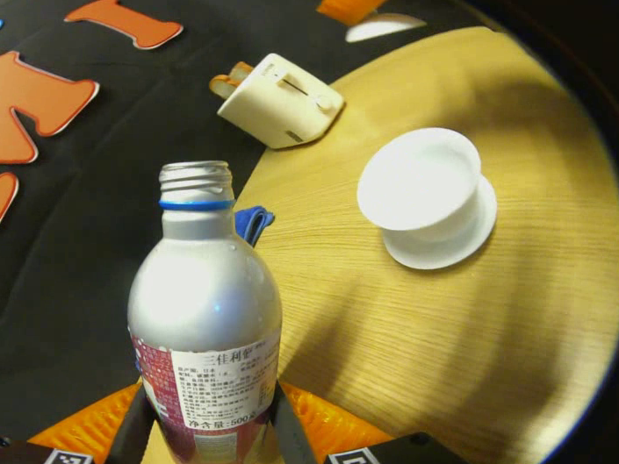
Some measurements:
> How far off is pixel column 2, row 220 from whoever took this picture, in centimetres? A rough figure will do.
approximately 24cm
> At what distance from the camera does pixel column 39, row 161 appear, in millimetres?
approximately 287mm
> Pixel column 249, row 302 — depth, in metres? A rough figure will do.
approximately 0.09m
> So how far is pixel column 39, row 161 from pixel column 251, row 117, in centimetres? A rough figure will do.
approximately 37cm
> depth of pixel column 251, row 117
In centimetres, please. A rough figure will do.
approximately 44cm
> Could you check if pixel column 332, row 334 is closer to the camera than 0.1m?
no
